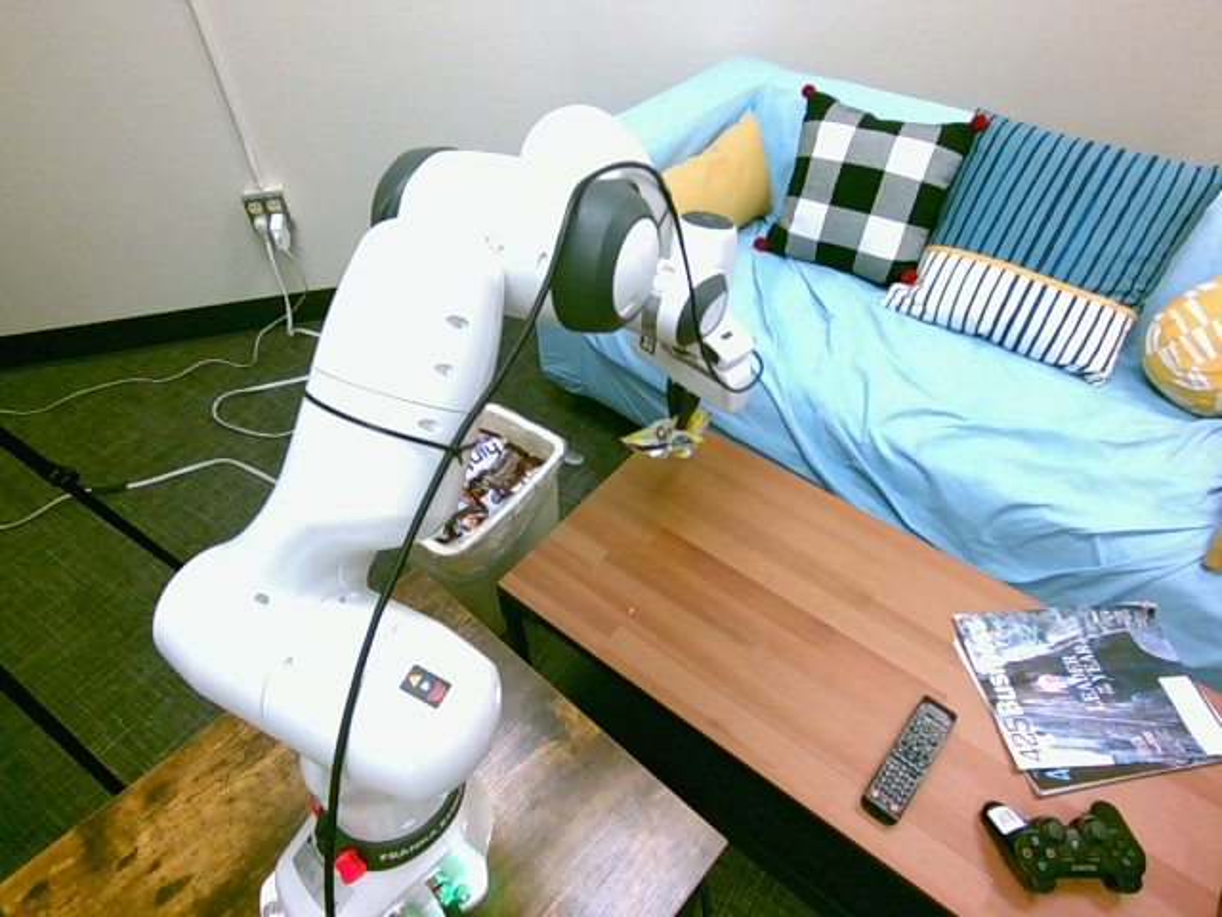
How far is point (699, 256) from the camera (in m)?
0.90
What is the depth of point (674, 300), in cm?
88.1
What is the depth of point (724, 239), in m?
0.92
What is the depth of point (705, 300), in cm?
88.4
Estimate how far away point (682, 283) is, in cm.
88.4
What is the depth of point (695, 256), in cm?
90.1
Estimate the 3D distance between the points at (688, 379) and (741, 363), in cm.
9.2
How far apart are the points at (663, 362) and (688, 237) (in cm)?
23.1
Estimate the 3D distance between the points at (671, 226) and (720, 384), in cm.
39.0
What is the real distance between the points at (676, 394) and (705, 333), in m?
0.23
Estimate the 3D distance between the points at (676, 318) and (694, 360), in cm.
17.7
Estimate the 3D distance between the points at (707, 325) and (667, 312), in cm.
5.6
